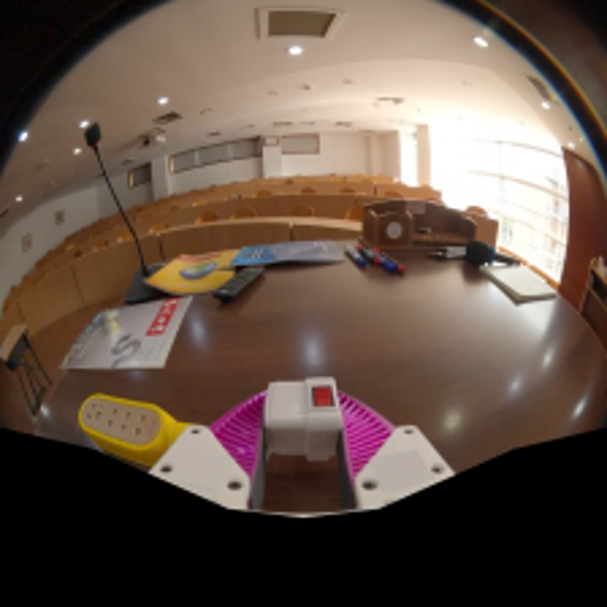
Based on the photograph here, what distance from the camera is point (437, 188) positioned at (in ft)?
15.155

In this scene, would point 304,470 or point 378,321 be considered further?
point 378,321

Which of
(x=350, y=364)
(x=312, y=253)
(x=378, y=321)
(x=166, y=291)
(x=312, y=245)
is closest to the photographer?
(x=350, y=364)

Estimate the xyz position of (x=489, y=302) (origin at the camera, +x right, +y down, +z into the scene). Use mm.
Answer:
(374, -1, 368)

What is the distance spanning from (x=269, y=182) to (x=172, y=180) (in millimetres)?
3538

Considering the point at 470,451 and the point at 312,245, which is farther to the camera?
the point at 312,245

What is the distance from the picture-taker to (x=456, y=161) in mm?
3845

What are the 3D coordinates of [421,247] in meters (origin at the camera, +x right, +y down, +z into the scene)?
(0.356, -0.166, 0.644)

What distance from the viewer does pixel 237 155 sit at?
5699 mm

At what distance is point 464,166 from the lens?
12.195 ft

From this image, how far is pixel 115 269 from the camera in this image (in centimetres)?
236.1

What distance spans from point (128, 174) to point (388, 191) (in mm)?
7603

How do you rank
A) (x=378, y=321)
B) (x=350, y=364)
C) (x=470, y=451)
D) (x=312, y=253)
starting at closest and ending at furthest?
(x=470, y=451) → (x=350, y=364) → (x=378, y=321) → (x=312, y=253)

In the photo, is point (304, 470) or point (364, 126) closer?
point (304, 470)

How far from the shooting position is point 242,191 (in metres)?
4.299

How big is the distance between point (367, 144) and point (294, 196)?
477.2 centimetres

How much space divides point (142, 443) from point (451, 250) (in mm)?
801

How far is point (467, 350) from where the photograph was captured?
0.873 feet

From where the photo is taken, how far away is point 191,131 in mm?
3375

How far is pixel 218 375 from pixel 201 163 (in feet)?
24.253

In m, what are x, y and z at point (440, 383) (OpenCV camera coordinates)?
(0.157, 0.093, 0.229)

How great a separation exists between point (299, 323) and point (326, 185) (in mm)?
3986

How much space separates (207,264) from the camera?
602mm
